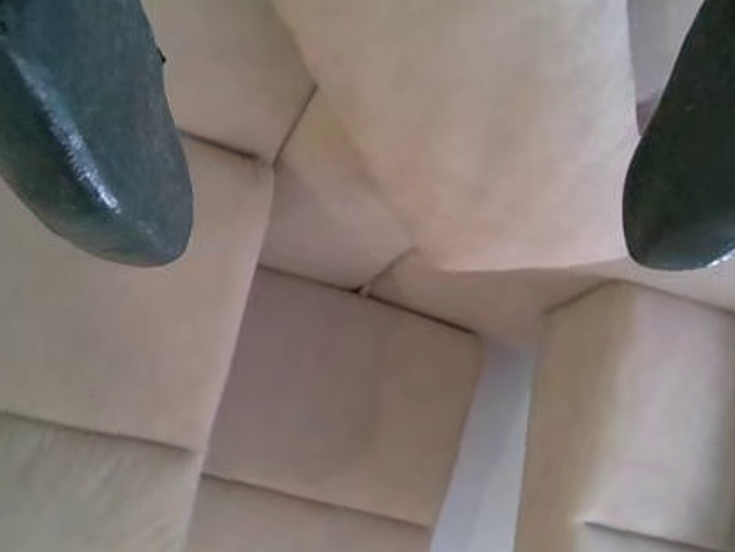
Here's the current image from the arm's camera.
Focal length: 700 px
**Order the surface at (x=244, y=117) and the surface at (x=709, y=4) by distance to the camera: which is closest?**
surface at (x=709, y=4)

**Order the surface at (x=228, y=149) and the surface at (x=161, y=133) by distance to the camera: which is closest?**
surface at (x=161, y=133)

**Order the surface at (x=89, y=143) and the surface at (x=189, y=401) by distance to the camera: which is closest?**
surface at (x=89, y=143)

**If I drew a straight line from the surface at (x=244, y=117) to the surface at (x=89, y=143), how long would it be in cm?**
87.5

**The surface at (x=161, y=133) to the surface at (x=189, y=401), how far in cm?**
88.5

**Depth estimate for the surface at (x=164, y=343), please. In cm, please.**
91.6

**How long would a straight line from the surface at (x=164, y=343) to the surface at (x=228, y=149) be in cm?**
27.8

